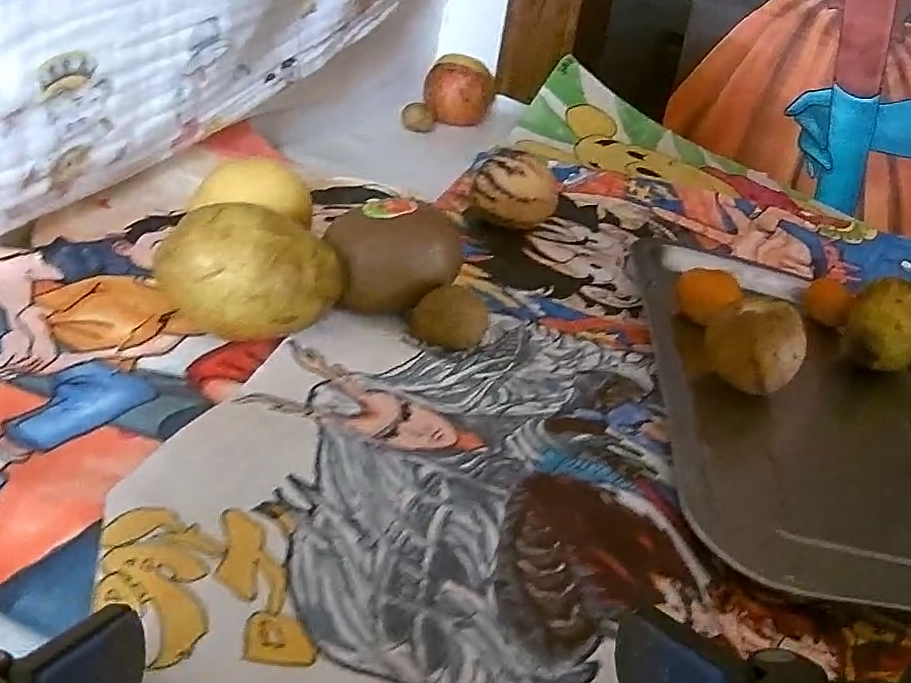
Query: Going to the yellow fruit at (265,182) after the small round fruit at (449,318), would the gripper head left or right?
(A) right (B) left
Result: (B) left
Query: Which direction, left or right, would you tug the yellow fruit at (265,182) to get it farther from the middle of the image?
(A) left (B) right
Result: (A) left
